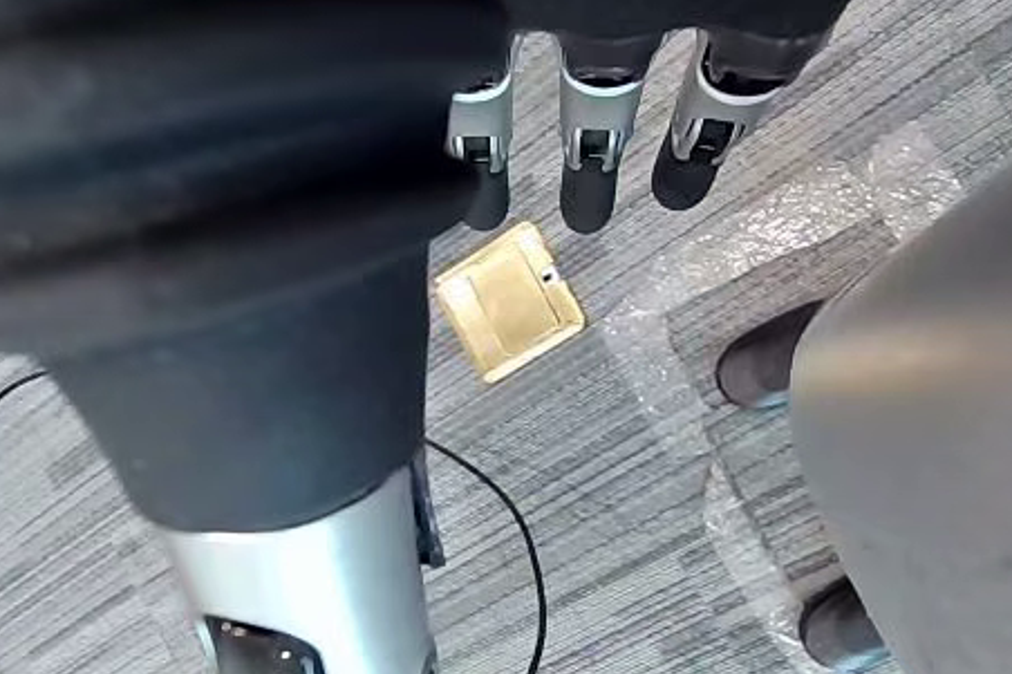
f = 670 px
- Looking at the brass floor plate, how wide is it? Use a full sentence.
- Measured across, the brass floor plate comes to 10.9 cm.
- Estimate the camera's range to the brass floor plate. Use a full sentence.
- The estimated depth of the brass floor plate from the camera is 62.8 cm.
